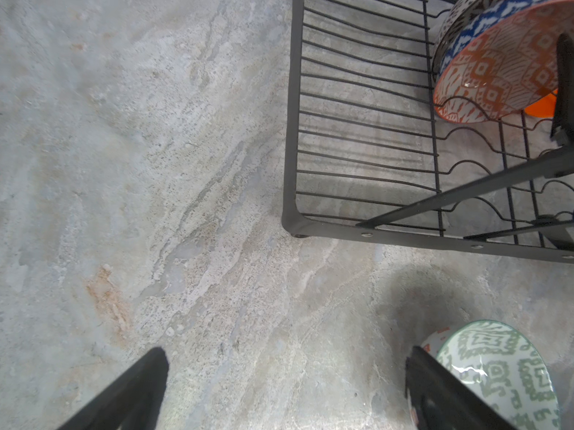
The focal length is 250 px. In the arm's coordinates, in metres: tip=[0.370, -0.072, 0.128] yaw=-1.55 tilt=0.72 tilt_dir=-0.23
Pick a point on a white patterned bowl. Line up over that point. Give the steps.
White patterned bowl: at (487, 354)
Where the gripper would land: (258, 314)
Error right in the picture ~ 0.200 m
Error up in the picture ~ -0.034 m
Picture right, in the arm's axes = (cos(yaw), sin(yaw)) = (cos(-1.55), sin(-1.55)) = (0.021, -1.000)
Picture up, in the arm's axes = (-sin(yaw), cos(yaw)) = (1.000, 0.021)
Move = error right * picture right + error up * picture up = 0.200 * (0.021, -1.000) + (-0.034) * (1.000, 0.021) = (-0.030, -0.201) m
New position = tip + move = (0.370, -0.072) + (-0.030, -0.201) = (0.340, -0.273) m
Length of the move = sqrt((-0.030)**2 + (-0.201)**2) = 0.203 m
Lined up to begin with (within 0.02 m)? 0.203 >= 0.02, so no
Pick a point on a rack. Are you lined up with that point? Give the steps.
Rack: at (399, 177)
Where the gripper would land: (258, 314)
Error right in the picture ~ 0.143 m
Error up in the picture ~ 0.122 m
Picture right, in the arm's axes = (cos(yaw), sin(yaw)) = (cos(-1.55), sin(-1.55)) = (0.021, -1.000)
Picture up, in the arm's axes = (-sin(yaw), cos(yaw)) = (1.000, 0.021)
Move = error right * picture right + error up * picture up = 0.143 * (0.021, -1.000) + 0.122 * (1.000, 0.021) = (0.125, -0.140) m
New position = tip + move = (0.370, -0.072) + (0.125, -0.140) = (0.495, -0.212) m
Length of the move = sqrt(0.125**2 + (-0.140)**2) = 0.188 m
Lined up (within 0.02 m)? 0.188 >= 0.02, so no
